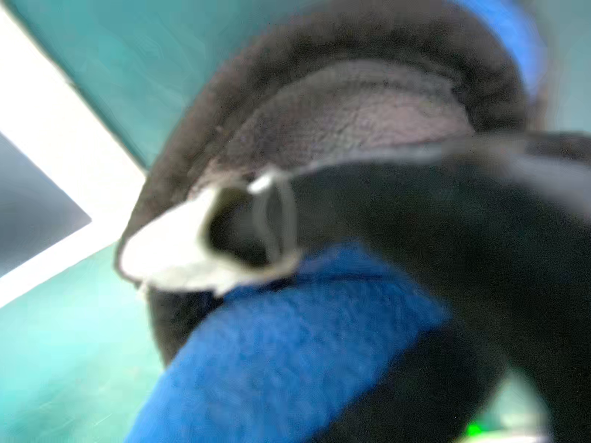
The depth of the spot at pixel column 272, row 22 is 72 mm.
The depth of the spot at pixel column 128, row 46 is 83 mm.
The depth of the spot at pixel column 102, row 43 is 84 mm.
